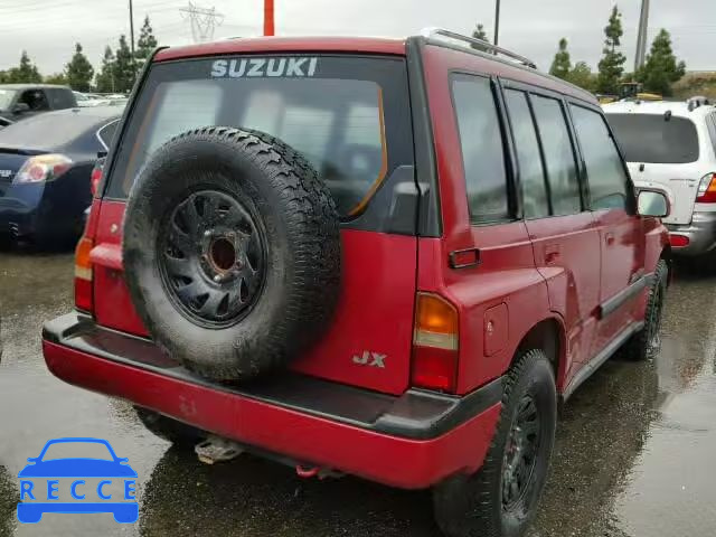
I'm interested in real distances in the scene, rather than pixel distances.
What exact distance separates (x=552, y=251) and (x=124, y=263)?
162 centimetres

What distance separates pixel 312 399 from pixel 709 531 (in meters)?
1.76

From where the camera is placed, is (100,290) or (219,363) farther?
(100,290)

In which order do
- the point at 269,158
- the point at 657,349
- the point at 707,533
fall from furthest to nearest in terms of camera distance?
the point at 657,349 > the point at 707,533 > the point at 269,158

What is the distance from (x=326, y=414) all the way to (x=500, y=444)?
62cm

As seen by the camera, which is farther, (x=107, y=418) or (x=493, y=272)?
(x=107, y=418)

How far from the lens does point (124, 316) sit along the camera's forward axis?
2.75m

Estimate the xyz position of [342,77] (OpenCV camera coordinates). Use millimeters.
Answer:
(-50, -638, 2375)

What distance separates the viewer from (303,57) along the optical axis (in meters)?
2.45

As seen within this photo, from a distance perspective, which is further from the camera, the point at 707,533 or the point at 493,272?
the point at 707,533

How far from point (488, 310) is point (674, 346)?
3637mm

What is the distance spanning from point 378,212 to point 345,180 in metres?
0.18

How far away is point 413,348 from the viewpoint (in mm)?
2182

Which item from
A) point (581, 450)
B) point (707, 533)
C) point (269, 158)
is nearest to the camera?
point (269, 158)

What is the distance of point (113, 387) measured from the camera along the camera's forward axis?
2.59 meters

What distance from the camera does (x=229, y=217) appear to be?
2.23m

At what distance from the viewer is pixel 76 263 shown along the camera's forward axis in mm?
2943

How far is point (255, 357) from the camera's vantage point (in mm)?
2166

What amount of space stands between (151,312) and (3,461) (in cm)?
136

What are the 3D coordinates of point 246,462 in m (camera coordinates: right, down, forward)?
(-0.50, 0.88, 3.22)

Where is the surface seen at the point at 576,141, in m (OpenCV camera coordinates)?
(1.06, -0.61, 3.44)

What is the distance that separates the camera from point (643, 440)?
3.65 metres

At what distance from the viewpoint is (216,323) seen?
2285 mm
